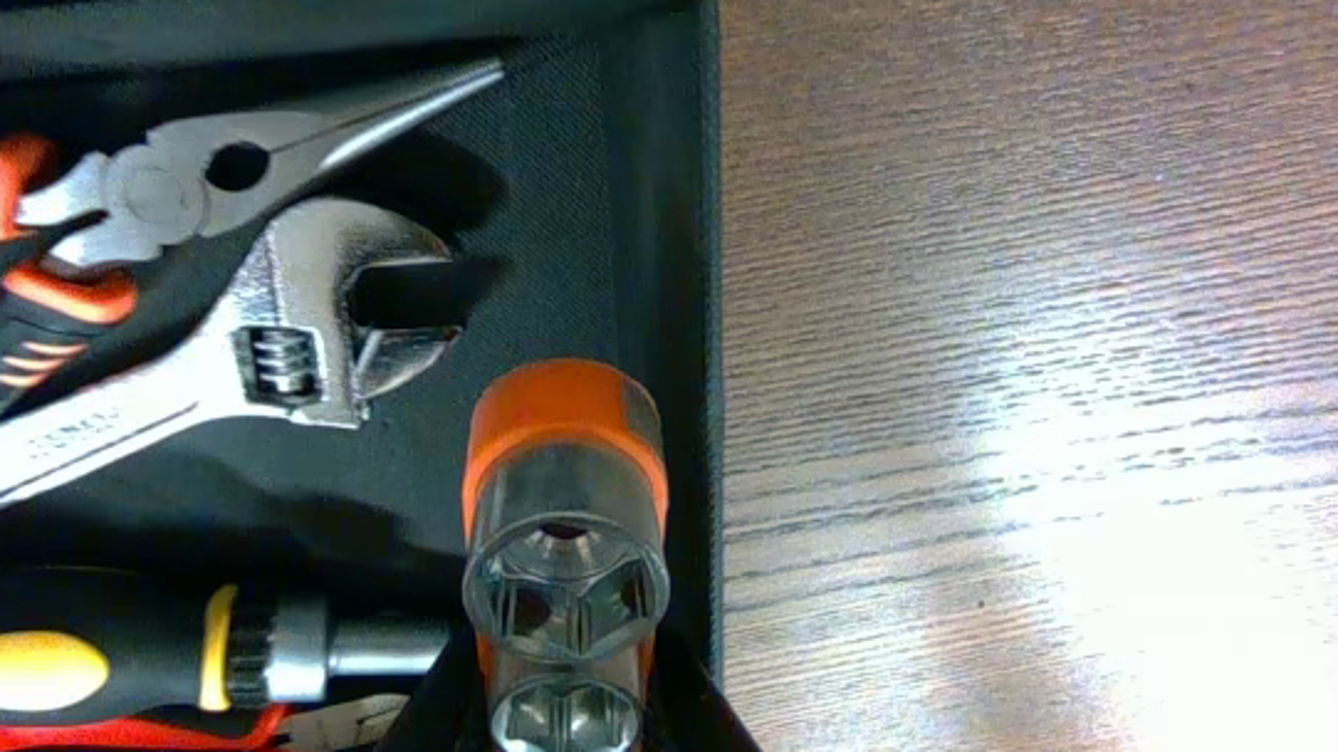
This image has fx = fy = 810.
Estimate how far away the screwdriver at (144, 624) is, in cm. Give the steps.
True size ≈ 2.6 cm
Endpoints: (144, 577), (144, 711)
Size in pixels = 711 - 577 = 134 px
Depth = focal length · true size / size in pixels = 810 · 2.6 / 134 = 15.7 cm
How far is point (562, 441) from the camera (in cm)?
8.2
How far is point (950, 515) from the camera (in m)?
0.184
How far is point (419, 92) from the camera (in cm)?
13.1
